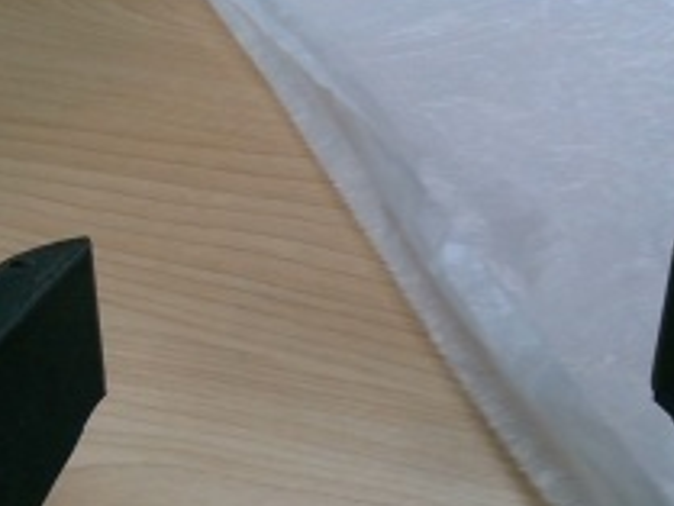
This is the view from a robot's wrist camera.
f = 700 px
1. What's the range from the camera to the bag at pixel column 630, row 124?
Approx. 23.9 cm.
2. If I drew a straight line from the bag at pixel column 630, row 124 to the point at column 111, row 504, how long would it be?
Approx. 19.9 cm.
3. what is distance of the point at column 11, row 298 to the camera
Approx. 7.8 cm.
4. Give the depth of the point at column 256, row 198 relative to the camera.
Approx. 23.7 cm.
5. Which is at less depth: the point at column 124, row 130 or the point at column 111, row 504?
The point at column 111, row 504.
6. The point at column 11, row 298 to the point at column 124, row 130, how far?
Approx. 20.9 cm.
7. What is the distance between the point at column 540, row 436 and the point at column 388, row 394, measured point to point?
Approx. 3.8 cm.
